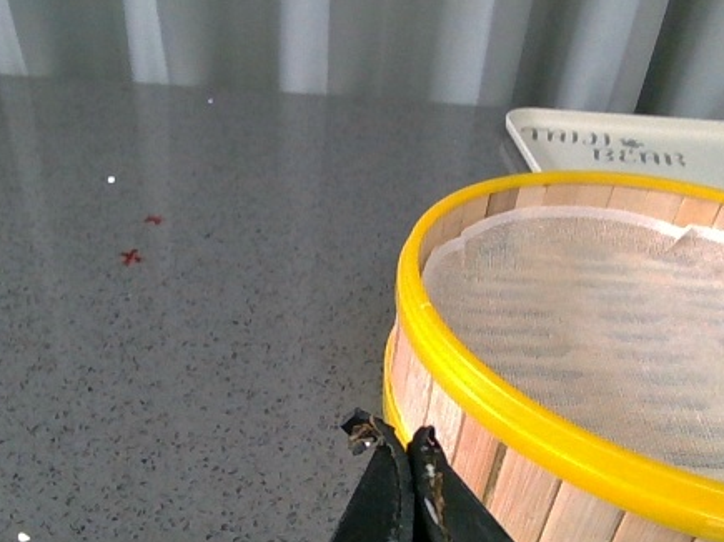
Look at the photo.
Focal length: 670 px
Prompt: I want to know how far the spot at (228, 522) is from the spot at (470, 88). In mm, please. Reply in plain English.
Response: roughly 539 millimetres

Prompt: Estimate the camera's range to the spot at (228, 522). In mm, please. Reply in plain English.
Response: That's 217 millimetres.

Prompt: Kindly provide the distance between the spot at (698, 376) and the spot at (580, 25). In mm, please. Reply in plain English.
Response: Around 475 millimetres.

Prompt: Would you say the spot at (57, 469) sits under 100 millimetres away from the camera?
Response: no

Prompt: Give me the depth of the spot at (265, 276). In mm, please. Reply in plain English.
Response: Roughly 359 millimetres from the viewpoint.

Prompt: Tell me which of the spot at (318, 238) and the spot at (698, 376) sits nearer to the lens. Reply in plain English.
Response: It looks like the spot at (698, 376) is nearer.

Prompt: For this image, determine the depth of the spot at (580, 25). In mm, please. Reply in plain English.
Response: It's about 648 millimetres away.

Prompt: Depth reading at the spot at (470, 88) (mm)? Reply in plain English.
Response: The depth is 664 millimetres.

